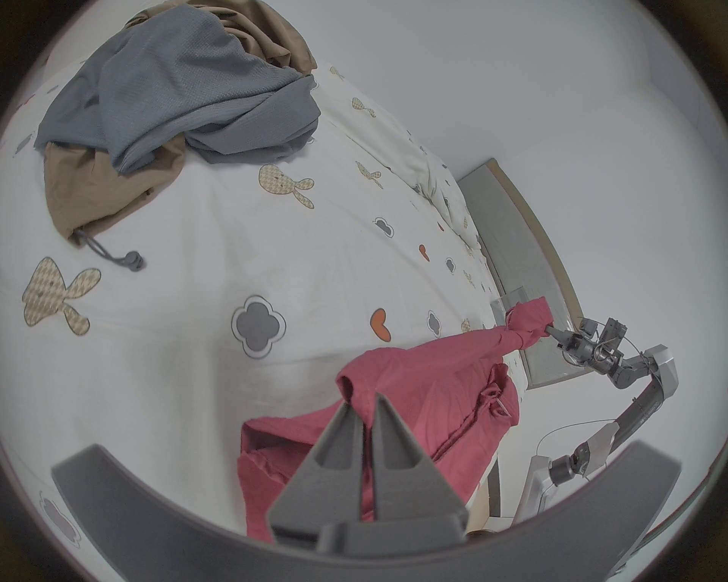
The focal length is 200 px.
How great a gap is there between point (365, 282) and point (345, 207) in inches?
4.98

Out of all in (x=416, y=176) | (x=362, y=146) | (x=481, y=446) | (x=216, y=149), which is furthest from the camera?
(x=416, y=176)

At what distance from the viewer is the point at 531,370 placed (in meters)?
0.838

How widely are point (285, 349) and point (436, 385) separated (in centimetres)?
22.0

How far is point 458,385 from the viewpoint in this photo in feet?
1.005

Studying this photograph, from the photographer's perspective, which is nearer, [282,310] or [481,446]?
[282,310]

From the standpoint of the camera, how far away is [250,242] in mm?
163

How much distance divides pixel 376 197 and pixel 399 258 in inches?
5.75

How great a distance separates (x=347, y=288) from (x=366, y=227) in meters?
0.129

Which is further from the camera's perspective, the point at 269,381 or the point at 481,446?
the point at 481,446

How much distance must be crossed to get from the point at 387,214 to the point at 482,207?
118.8 cm

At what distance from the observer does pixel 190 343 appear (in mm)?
103

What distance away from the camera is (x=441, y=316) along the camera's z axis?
0.367m

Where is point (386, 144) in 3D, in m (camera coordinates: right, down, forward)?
(0.067, -0.439, 0.497)

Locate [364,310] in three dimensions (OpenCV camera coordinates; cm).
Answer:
(0.1, 2.2, 23.4)

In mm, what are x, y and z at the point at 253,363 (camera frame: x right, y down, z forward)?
(-82, 53, 129)

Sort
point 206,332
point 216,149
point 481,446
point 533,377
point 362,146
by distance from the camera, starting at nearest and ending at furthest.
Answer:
1. point 206,332
2. point 216,149
3. point 481,446
4. point 362,146
5. point 533,377

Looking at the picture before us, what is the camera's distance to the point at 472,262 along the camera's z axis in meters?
0.779

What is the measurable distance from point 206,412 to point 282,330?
85 mm

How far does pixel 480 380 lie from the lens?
38.1 cm

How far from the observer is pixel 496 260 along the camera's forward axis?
107.6 centimetres

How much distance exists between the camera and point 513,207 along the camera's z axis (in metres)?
1.010

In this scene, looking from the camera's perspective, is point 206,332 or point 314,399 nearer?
point 206,332
